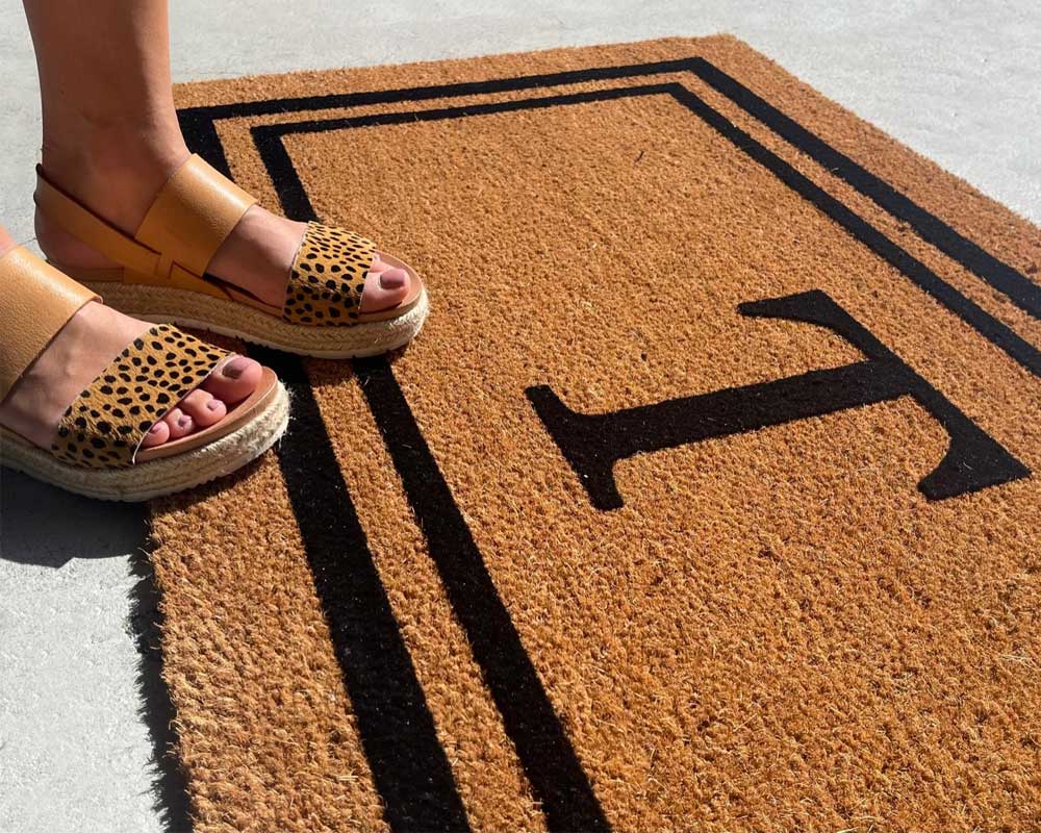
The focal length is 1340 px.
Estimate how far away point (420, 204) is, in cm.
97.4
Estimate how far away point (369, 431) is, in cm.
78.7
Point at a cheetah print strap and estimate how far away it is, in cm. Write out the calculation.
Pixel: (132, 397)
Opposite edges: (64, 461), (197, 338)
Size in the image = √((197 - 64)² + (461 - 338)²) = 181 px
True size ≈ 9.8 cm
Depth = focal length × true size / size in the image = 1340 × 9.8 / 181 = 72.6 cm
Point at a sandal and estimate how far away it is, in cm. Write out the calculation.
Pixel: (220, 302)
Opposite edges: (39, 205), (420, 327)
Size in the image = √((420 - 39)² + (327 - 205)²) = 400 px
True size ≈ 24.3 cm
Depth = focal length × true size / size in the image = 1340 × 24.3 / 400 = 81.4 cm
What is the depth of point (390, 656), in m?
0.679
